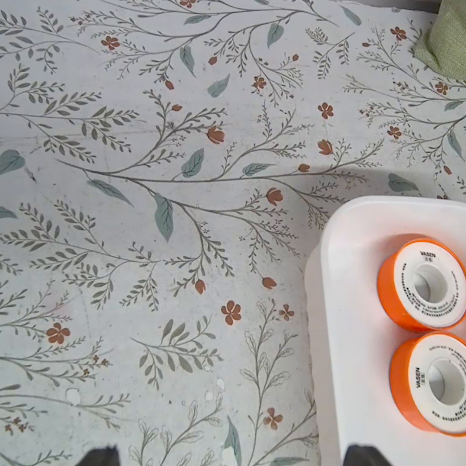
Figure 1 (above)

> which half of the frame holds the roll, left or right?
right
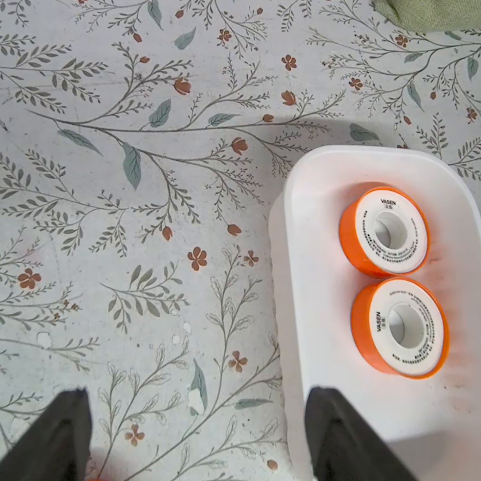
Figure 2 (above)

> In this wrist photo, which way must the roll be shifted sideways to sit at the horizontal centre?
left
